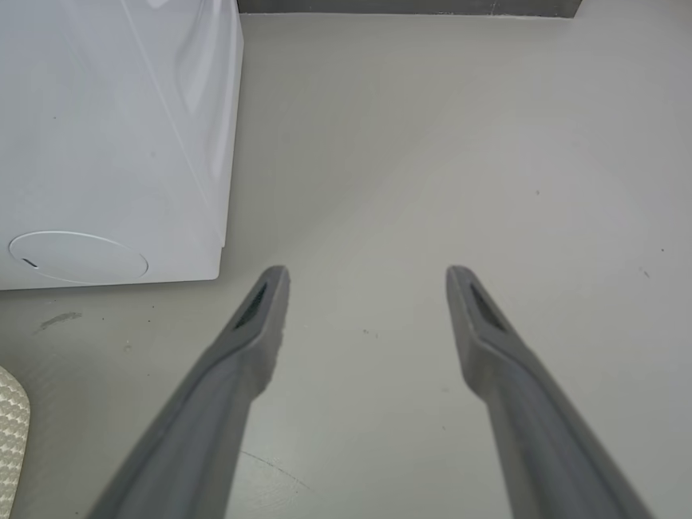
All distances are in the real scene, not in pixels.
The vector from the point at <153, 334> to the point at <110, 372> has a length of 0.06m.
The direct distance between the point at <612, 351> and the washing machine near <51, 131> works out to 0.56m.
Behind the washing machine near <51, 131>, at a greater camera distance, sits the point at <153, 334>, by 0.20m.
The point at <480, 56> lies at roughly 0.72m from the camera.
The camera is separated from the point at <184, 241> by 0.37m.
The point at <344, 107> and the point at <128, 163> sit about 0.43m from each other.
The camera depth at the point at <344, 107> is 0.64m.
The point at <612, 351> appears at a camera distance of 0.44m.
